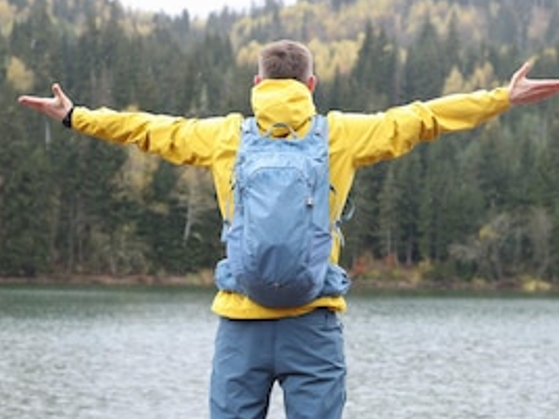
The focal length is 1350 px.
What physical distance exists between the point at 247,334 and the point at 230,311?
14cm

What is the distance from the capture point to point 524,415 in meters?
28.3

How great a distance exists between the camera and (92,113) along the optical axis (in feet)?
22.2

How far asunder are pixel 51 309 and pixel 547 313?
26.3m

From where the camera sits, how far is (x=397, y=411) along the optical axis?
28.2 meters

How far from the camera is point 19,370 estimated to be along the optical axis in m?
33.7

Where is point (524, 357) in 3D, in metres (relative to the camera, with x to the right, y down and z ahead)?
(7.68, 4.64, 42.50)

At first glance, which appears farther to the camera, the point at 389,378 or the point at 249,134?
the point at 389,378

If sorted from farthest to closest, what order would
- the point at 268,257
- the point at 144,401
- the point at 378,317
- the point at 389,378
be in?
the point at 378,317
the point at 389,378
the point at 144,401
the point at 268,257

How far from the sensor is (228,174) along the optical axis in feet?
21.0

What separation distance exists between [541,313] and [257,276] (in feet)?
220

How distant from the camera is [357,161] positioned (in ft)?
21.0

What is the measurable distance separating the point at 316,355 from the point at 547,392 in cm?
2744

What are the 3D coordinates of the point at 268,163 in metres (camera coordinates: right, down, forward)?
(-0.05, -0.21, 6.08)

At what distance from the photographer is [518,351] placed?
44845 mm

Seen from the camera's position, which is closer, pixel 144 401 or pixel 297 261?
pixel 297 261

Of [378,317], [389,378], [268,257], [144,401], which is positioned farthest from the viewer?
[378,317]

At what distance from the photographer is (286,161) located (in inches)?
240

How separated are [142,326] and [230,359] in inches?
1795

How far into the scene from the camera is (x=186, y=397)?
29002 mm

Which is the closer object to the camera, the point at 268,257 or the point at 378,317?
the point at 268,257

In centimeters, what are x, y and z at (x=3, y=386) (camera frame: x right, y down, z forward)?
(-616, 395, 3008)

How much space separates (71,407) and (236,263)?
21594mm
